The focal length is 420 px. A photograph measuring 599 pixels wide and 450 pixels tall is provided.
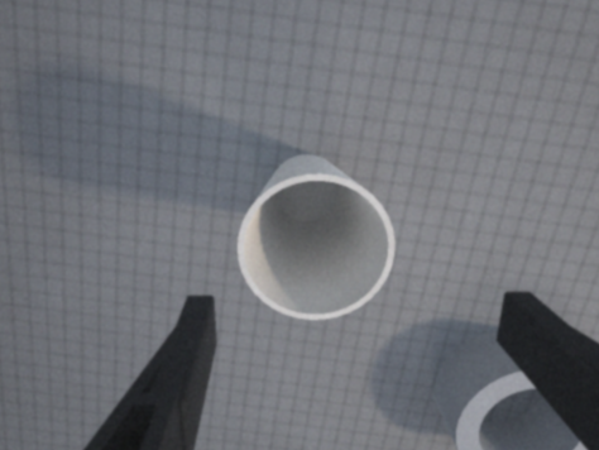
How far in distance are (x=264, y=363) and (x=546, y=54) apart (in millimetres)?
308

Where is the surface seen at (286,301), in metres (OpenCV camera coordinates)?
(-0.007, 0.039, 0.217)

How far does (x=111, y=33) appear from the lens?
27.1cm

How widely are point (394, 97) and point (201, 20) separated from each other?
0.139m

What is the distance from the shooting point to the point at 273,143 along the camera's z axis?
0.298 m

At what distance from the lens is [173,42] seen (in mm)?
274

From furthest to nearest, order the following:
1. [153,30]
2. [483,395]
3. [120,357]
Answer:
[120,357] > [483,395] > [153,30]

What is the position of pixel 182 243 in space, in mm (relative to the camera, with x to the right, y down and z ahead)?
(-90, 14, 321)

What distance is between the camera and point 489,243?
0.328 meters

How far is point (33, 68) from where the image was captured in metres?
0.276

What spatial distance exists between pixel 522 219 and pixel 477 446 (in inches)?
6.83

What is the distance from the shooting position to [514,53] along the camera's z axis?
28.3cm

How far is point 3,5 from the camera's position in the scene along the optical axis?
26.3 centimetres

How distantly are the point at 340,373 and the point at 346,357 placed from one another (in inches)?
0.67

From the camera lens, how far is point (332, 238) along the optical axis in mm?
278

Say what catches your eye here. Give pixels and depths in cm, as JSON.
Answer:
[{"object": "cup", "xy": [315, 242], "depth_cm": 28.3}]

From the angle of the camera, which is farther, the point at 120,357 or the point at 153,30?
the point at 120,357
